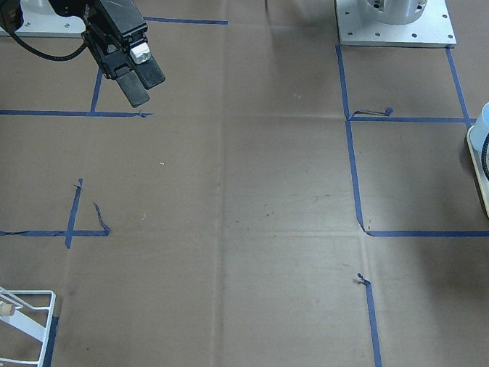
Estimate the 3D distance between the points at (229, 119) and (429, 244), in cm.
42.7
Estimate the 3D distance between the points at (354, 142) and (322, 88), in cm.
14.1
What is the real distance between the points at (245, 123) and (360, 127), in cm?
22.2
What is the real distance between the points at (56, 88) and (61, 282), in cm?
39.1
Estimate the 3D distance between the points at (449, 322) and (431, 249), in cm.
12.0
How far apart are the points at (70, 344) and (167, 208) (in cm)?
25.6
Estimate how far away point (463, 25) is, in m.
1.13
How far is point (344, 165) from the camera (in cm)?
93.4
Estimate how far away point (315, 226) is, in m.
0.87
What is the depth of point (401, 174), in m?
0.93
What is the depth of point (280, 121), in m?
0.97
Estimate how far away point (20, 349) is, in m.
0.75
